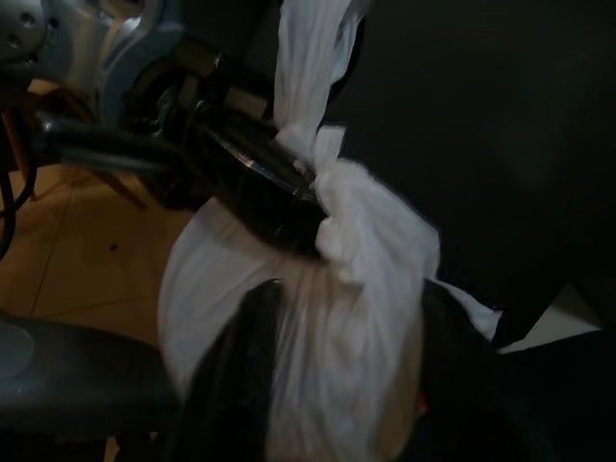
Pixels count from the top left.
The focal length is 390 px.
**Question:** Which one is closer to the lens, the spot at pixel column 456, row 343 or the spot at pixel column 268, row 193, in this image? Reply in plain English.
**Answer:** It looks like the spot at pixel column 456, row 343 is nearer.

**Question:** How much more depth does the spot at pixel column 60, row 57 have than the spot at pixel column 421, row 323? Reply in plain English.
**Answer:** That's about 6.6 centimeters.

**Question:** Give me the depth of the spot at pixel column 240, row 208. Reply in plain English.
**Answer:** 11.6 centimeters.

